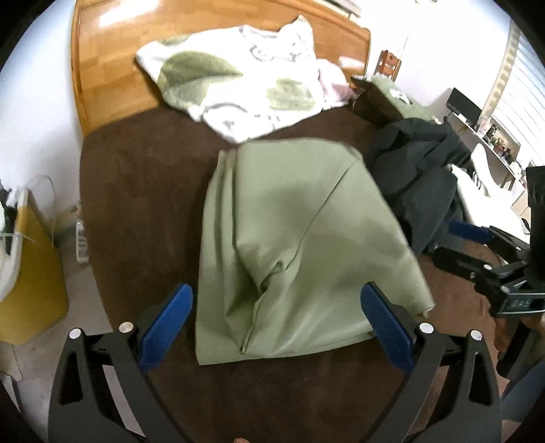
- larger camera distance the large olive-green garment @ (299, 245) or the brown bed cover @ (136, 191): the brown bed cover
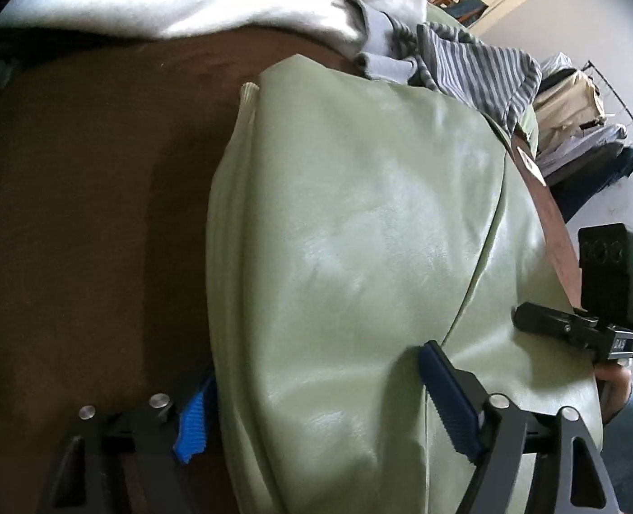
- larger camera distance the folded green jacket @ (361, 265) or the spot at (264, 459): the folded green jacket @ (361, 265)
